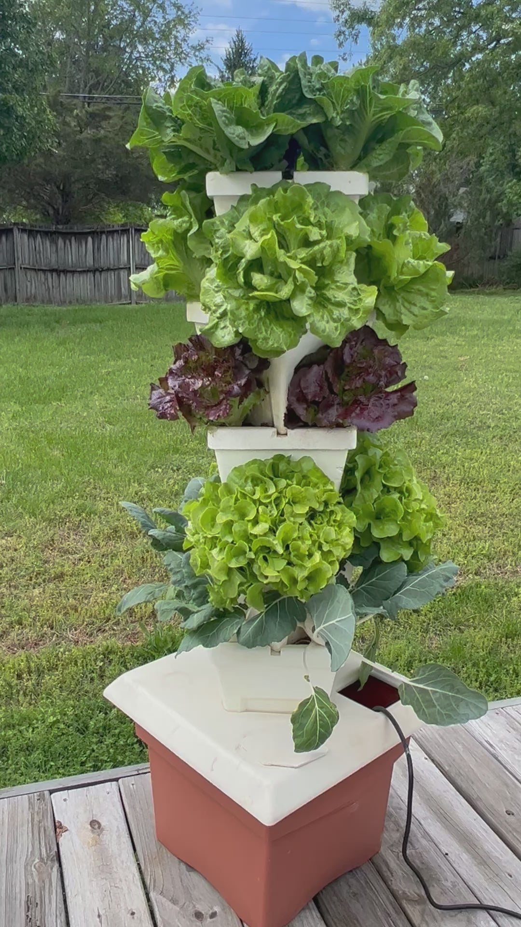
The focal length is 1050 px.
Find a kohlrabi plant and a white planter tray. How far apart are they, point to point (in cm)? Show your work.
Kohlrabi plant: pixel (303, 608), depth ≈ 162.3 cm
White planter tray: pixel (252, 736), depth ≈ 168.1 cm
Gap in the image plane ≈ 22.6 cm
Depth gap = 168.1 - 162.3 = 5.8 cm
Total distance = sqrt(gap in the image plane^2 + depth gap^2) = sqrt(22.6^2 + 5.8^2) = 23.3 cm
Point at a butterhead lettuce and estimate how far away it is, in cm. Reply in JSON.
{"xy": [285, 268], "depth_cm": 143.6}
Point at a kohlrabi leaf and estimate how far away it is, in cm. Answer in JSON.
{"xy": [334, 622], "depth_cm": 153.3}
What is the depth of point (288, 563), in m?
1.55
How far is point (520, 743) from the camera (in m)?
2.15
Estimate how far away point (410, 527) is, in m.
1.68
